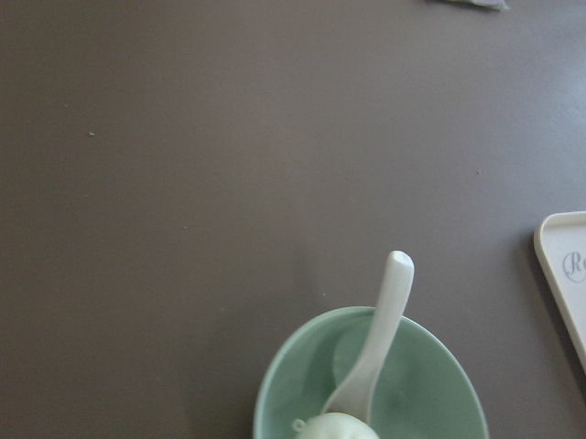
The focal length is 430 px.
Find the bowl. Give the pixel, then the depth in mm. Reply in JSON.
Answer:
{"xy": [430, 394], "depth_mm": 266}

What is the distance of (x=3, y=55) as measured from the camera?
31.1 cm

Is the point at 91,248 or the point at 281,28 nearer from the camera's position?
the point at 91,248

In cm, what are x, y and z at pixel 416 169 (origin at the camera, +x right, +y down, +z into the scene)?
(10.8, -4.6, 37.6)

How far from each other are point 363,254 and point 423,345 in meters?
0.087

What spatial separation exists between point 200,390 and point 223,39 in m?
0.286

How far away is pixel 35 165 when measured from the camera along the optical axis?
28.7cm

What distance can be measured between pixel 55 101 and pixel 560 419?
0.444 m

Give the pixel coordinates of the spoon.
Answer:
(384, 320)

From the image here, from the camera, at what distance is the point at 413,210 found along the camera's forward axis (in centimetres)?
35.8

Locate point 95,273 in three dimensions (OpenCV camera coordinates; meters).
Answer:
(-0.126, 0.033, 0.271)

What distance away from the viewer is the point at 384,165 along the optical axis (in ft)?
1.209

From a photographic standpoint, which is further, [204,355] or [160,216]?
[160,216]

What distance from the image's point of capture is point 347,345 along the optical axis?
0.271 meters

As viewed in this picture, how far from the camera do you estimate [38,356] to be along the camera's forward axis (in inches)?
9.66

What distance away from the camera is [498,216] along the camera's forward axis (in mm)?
381

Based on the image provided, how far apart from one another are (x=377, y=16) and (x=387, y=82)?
0.290ft

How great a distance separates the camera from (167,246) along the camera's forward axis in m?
0.290
